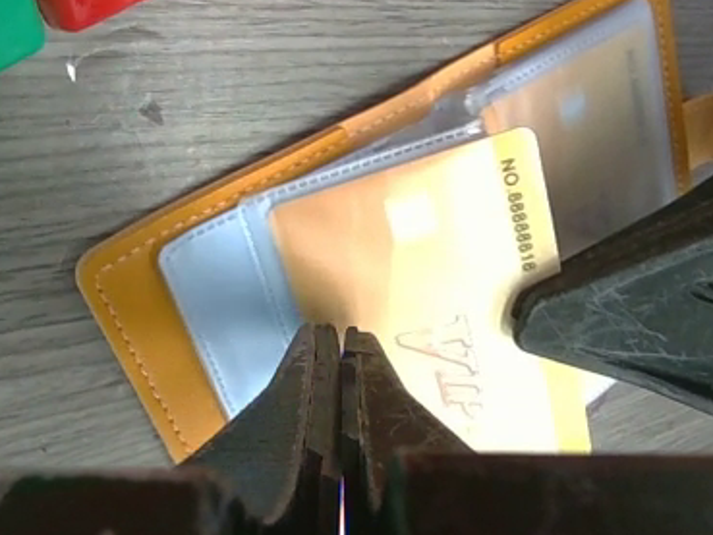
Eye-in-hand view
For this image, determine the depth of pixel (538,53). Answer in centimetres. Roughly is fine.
17cm

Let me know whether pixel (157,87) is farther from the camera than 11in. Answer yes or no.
no

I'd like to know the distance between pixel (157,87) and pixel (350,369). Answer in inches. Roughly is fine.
2in

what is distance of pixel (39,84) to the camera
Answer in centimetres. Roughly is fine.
12cm

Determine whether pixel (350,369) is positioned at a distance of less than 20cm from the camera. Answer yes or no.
yes

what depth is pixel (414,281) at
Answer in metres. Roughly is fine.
0.16m

